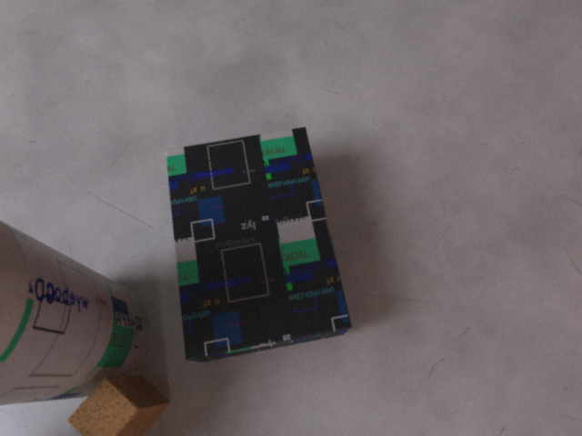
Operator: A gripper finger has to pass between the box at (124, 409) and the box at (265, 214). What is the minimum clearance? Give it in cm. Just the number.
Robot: 3
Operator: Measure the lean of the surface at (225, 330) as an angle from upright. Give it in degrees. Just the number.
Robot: 90
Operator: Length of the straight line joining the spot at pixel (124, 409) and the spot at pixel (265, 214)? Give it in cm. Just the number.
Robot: 12
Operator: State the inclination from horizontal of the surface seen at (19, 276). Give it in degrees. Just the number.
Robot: 90
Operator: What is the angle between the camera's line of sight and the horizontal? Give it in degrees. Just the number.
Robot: 70
